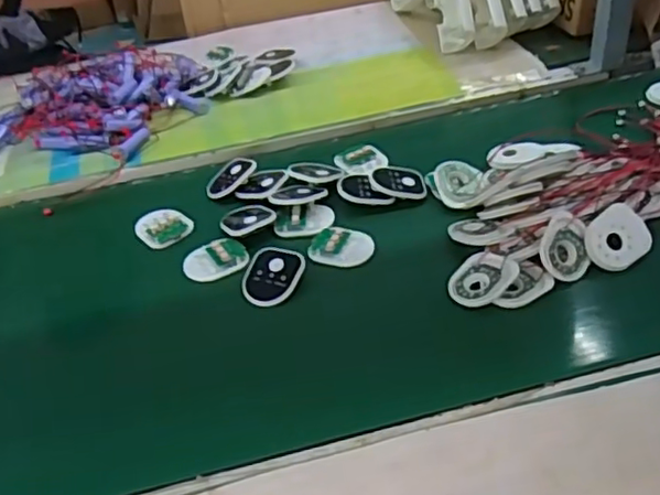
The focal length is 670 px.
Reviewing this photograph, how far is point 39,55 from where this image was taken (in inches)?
46.97

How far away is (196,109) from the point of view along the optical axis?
833 millimetres

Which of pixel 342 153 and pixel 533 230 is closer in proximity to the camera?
pixel 533 230

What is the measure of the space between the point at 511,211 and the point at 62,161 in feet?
1.62

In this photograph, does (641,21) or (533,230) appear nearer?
(533,230)

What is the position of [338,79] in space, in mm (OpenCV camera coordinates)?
(11, -207, 832)

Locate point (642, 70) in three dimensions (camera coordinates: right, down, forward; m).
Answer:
(0.389, -0.221, 0.831)

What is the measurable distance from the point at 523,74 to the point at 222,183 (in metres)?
0.39

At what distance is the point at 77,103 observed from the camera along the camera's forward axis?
812 mm

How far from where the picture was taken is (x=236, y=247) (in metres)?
0.64

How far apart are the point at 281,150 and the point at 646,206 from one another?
1.209ft

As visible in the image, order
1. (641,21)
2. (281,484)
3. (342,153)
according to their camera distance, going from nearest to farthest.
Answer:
(281,484) < (342,153) < (641,21)

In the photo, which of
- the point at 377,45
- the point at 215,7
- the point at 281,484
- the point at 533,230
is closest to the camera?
the point at 281,484

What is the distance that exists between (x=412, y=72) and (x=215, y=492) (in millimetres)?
564

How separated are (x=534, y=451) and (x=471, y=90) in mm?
498

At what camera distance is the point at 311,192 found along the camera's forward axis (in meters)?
0.68

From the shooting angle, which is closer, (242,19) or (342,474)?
(342,474)

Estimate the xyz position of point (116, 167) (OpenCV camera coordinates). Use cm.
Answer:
(-23.7, -8.9, 75.2)

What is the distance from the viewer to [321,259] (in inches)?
24.21

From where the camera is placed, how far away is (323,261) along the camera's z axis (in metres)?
0.61

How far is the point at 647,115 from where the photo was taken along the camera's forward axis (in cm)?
73.2

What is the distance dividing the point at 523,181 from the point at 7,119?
0.61 m

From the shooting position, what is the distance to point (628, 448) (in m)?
0.43
